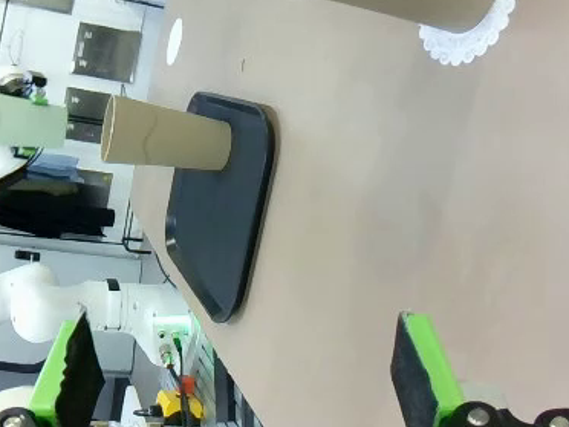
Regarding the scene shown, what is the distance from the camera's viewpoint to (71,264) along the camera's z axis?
4336 millimetres

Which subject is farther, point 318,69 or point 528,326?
point 318,69

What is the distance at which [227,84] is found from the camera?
75.3 cm

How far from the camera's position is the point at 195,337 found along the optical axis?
1146 mm

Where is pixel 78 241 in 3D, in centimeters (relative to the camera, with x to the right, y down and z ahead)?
(-167.4, 24.1, 431.6)

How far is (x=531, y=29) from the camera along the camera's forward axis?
294mm

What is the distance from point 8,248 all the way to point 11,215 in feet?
0.96

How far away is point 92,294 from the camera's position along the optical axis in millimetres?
1090

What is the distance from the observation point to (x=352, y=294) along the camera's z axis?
441mm

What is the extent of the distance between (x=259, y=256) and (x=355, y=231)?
0.18m

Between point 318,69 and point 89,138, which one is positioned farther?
point 89,138

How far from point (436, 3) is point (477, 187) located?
115 mm

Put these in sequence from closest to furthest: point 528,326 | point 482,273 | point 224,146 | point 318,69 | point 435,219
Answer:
point 528,326, point 482,273, point 435,219, point 318,69, point 224,146

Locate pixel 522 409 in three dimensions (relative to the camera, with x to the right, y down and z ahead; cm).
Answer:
(13.3, 10.9, 27.7)

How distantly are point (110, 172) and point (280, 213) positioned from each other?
4.01 m

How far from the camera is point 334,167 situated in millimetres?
483

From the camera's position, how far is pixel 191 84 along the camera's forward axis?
2.986 feet

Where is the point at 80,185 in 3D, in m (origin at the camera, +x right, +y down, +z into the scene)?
(-1.627, -0.208, 4.218)

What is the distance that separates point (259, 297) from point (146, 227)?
562 millimetres

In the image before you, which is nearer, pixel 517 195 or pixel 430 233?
pixel 517 195

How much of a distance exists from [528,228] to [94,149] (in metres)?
4.28

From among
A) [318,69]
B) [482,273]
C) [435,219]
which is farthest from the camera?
[318,69]

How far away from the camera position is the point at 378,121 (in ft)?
1.42
